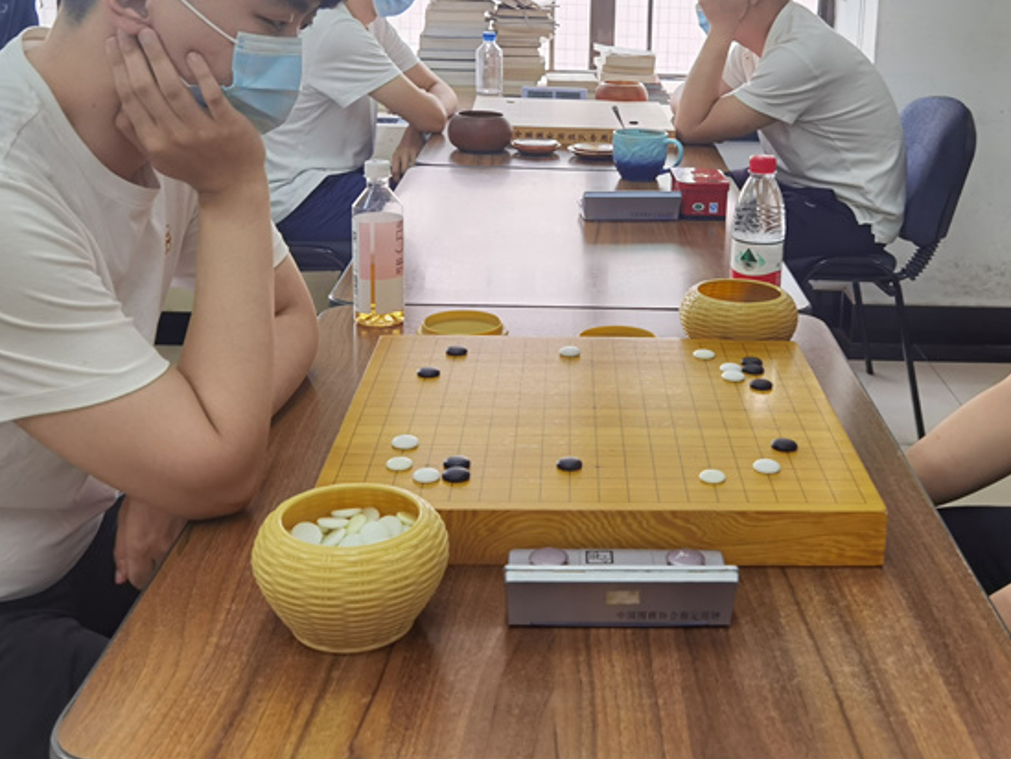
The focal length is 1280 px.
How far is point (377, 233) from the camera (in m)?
1.552
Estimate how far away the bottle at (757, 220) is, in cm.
159.5
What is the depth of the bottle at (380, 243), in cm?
158.3
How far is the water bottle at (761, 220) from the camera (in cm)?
159.5
